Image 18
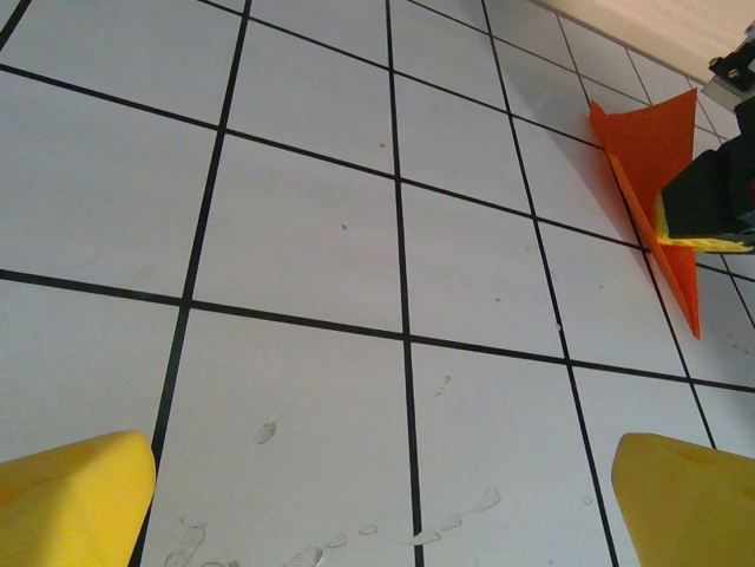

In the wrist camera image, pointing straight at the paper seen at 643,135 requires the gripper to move up.
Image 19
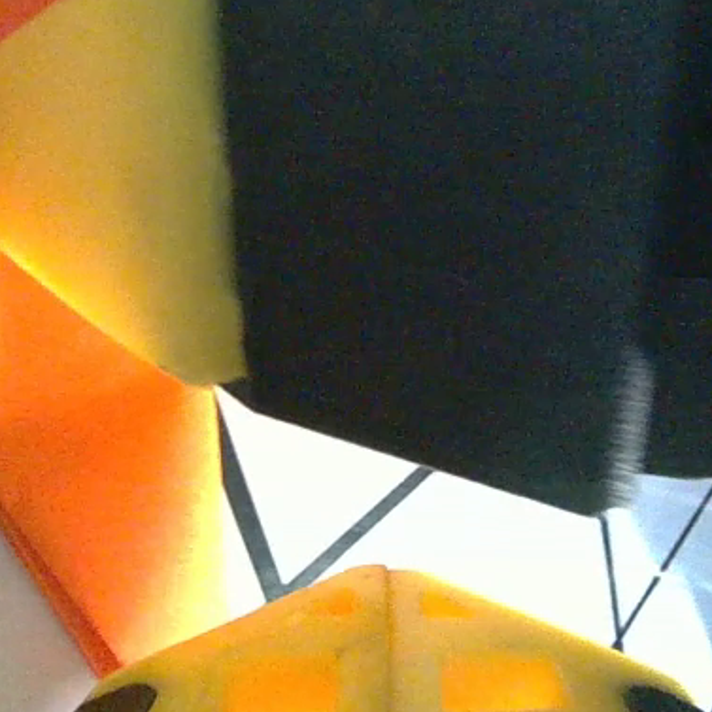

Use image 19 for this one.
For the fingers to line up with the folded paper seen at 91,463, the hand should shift 35 millimeters left.
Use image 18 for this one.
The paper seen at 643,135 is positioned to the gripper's right.
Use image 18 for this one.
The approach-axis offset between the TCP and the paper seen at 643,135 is 321 millimeters.
